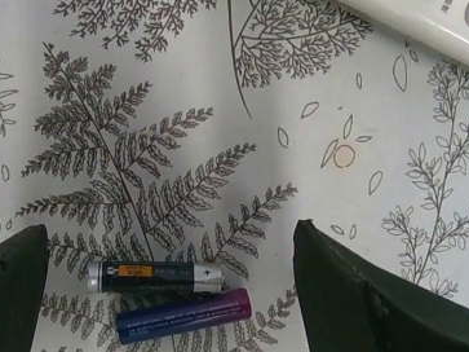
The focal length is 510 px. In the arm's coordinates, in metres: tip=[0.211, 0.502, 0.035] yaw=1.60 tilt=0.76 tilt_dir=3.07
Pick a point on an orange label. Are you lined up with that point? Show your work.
Orange label: at (135, 271)
Spot straight below the gripper: (166, 225)
Error right in the image ≈ -0.010 m
Error up in the image ≈ -0.013 m
Image right, in the arm's axes = (cos(yaw), sin(yaw)) = (cos(1.60), sin(1.60)) = (-0.029, 1.000)
Image up, in the arm's axes = (-sin(yaw), cos(yaw)) = (-1.000, -0.029)
Move = error right × image right + error up × image up = -0.010 × (-0.029, 1.000) + (-0.013) × (-1.000, -0.029) = (0.013, -0.010) m
Target = tip + move = (0.211, 0.502) + (0.013, -0.010) = (0.224, 0.492) m
Distance to move = √(0.013² + (-0.010)²) = 0.016 m
Lined up (within 0.02 m)? 0.016 < 0.02, so yes
